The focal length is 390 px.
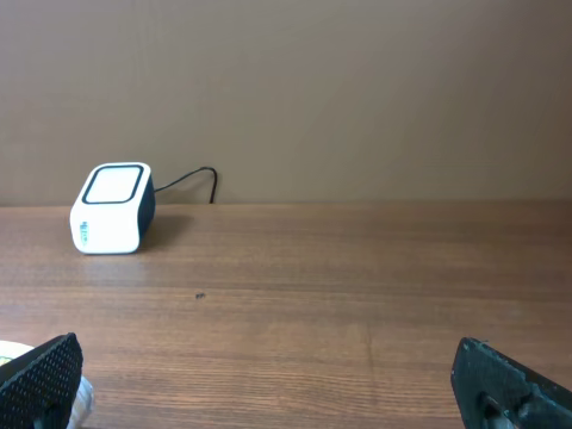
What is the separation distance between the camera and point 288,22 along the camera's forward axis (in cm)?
52.0

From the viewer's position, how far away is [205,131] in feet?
1.94

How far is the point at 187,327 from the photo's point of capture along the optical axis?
37.2 centimetres

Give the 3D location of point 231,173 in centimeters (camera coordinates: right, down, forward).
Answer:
(-8.8, -6.6, 62.0)

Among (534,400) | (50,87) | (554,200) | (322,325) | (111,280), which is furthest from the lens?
(554,200)

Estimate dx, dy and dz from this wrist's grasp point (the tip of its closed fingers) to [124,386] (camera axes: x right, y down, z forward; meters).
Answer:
(-0.127, 0.106, 0.213)

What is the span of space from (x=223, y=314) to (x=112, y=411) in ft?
0.44

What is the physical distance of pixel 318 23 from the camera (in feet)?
1.71

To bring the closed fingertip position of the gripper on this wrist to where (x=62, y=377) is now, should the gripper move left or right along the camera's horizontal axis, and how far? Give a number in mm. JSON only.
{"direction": "left", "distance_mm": 45}

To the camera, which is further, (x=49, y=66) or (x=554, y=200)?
(x=554, y=200)

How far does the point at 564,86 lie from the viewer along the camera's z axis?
0.55 meters

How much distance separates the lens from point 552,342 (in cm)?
35.1

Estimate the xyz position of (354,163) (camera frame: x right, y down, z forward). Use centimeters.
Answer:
(10.6, -7.9, 60.8)

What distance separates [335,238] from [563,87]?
381 mm

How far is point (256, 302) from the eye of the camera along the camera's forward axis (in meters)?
0.41

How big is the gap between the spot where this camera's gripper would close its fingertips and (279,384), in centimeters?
23.9

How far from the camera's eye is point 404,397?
11.80 inches

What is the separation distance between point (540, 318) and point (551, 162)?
324 millimetres

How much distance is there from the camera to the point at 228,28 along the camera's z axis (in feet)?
1.72

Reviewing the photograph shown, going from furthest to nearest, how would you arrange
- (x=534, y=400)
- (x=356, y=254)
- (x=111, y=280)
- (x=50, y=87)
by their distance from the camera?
(x=50, y=87)
(x=356, y=254)
(x=111, y=280)
(x=534, y=400)

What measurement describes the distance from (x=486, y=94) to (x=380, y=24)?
0.18m

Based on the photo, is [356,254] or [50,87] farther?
[50,87]

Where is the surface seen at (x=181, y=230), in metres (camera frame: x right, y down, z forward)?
(-0.152, 0.023, 0.555)

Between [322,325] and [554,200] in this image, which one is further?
[554,200]

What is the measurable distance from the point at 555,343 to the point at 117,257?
1.574 ft

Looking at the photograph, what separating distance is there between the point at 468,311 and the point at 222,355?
0.24 meters

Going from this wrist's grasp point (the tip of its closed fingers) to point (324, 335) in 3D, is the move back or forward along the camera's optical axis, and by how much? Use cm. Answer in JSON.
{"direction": "forward", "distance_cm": 26.6}
